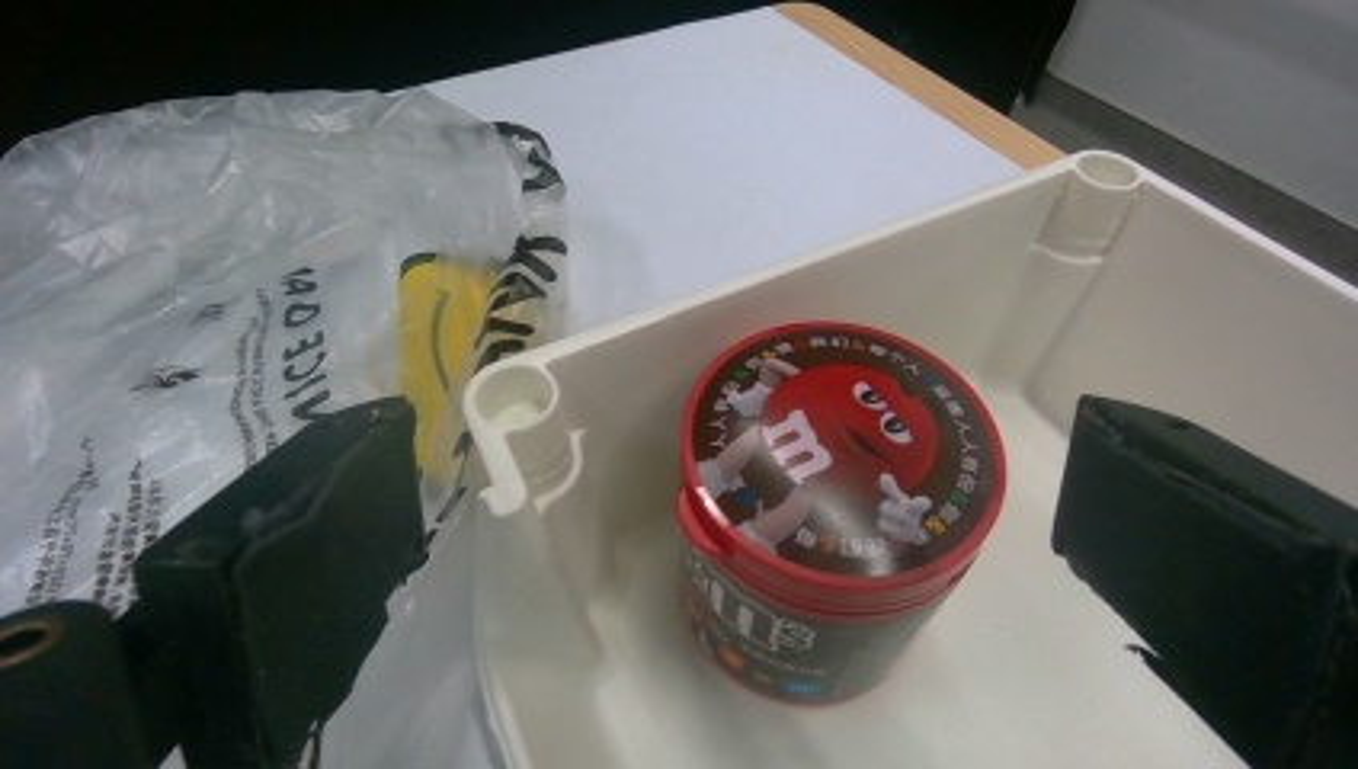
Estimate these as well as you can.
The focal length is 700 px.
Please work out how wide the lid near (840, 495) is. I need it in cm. Maybe 6.2 centimeters.
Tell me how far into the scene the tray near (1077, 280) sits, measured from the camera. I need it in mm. Approximately 210 millimeters.
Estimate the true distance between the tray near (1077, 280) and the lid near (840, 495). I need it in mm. approx 133 millimeters
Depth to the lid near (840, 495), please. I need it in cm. The depth is 12.8 centimeters.
